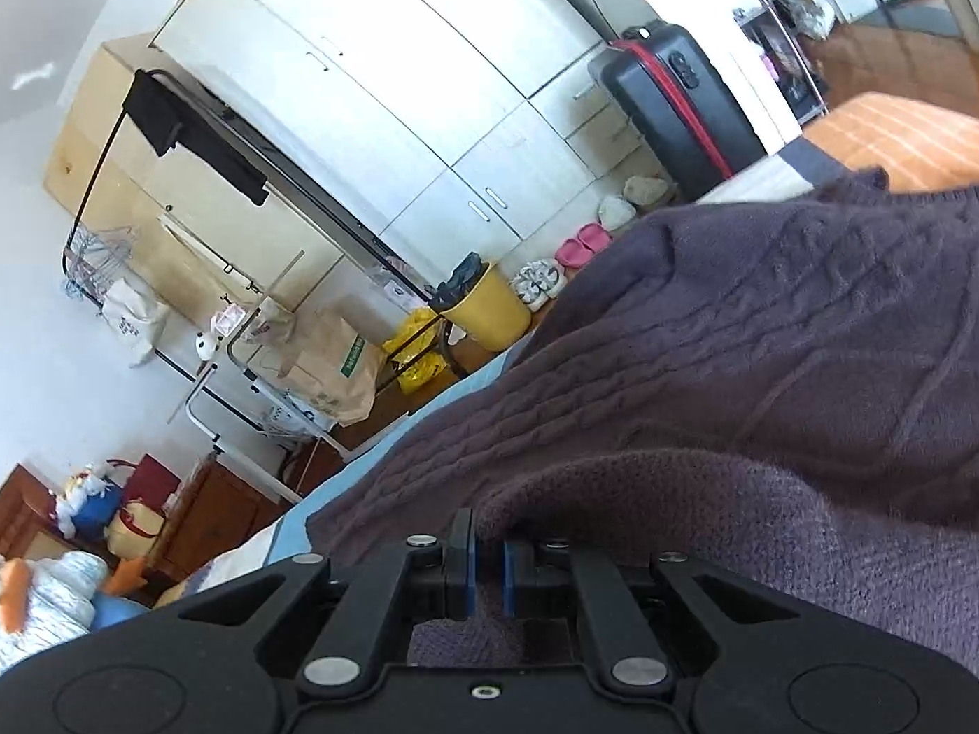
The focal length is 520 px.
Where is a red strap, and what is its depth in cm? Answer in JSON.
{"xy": [680, 107], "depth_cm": 84.5}
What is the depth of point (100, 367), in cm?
159.8
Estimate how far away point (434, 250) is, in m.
1.842
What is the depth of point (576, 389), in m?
0.344
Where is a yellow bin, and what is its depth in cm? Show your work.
Pixel: (484, 310)
Opposite edges: (470, 335), (514, 293)
Apparent size = √((514 − 470)² + (335 − 293)²) = 61 px
Physical size ≈ 18.9 cm
Depth = focal length × physical size ÷ apparent size = 520 × 18.9 ÷ 61 = 161.1 cm
